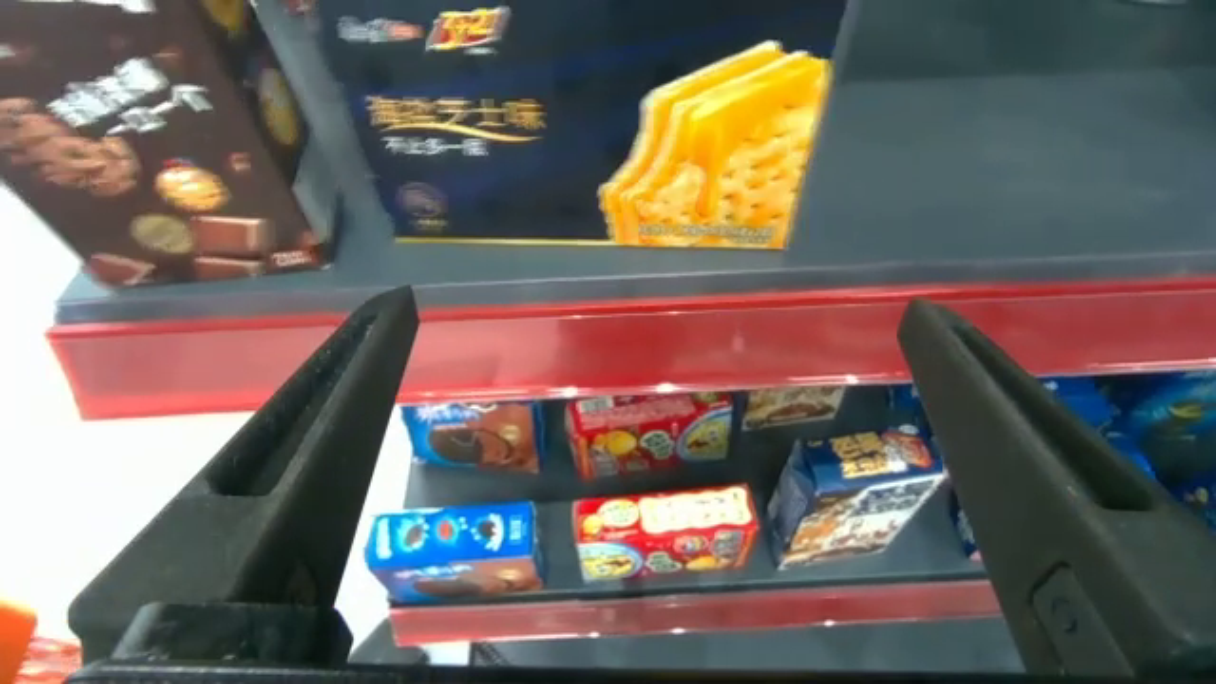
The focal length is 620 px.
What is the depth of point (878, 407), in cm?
62.9
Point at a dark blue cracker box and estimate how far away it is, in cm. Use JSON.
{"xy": [859, 481], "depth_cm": 44.6}
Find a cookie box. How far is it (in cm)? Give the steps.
Location: (635, 434)
Opposite edges: (570, 441), (730, 420)
Size in the image = sqrt((730 - 570)^2 + (441 - 420)^2) = 161 px
True size: about 14.7 cm
Distance from the camera = focal length * true size / size in the image = 620 * 14.7 / 161 = 56.6 cm
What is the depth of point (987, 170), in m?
0.270
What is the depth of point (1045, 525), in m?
0.083
